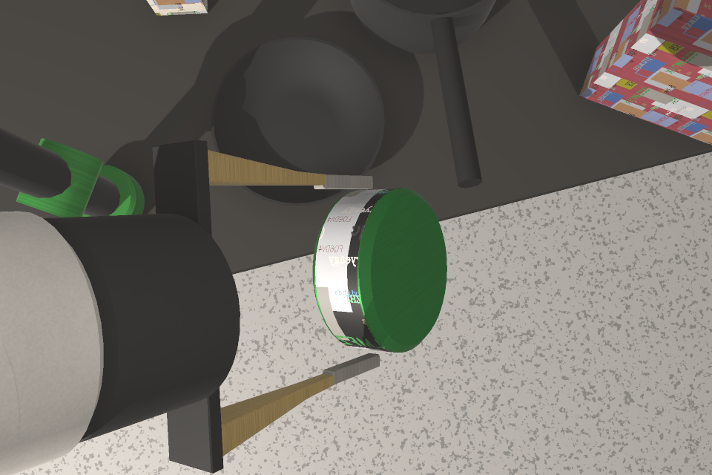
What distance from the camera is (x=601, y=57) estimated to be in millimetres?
670

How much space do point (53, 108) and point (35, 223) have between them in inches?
23.49

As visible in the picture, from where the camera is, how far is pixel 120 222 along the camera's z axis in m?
0.20

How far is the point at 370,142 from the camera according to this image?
673 mm

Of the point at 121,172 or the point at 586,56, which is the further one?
the point at 586,56

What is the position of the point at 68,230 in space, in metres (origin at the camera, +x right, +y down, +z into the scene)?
(-0.081, -0.002, 0.183)

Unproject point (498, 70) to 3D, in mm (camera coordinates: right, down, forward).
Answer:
(156, -182, 708)

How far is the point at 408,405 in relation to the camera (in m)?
1.40

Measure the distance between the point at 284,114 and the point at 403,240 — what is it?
40.8 centimetres

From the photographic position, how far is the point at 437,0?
712 mm

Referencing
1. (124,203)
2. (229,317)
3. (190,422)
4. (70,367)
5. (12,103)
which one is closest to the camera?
(70,367)

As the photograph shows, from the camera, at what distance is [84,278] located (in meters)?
0.17

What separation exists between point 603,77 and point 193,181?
53.5 cm

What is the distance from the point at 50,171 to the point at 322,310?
0.32m

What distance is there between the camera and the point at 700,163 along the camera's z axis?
1453mm

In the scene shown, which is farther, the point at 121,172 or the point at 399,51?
the point at 399,51

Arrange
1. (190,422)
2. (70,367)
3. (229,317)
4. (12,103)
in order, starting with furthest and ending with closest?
(12,103) > (190,422) > (229,317) > (70,367)

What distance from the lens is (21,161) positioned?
0.48 m

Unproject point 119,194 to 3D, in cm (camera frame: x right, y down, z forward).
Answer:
(-24.0, -4.4, 65.4)

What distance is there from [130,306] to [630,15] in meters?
0.59

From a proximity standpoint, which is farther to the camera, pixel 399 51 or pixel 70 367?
pixel 399 51

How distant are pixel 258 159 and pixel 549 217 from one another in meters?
0.92

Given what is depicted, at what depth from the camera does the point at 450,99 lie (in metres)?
0.59
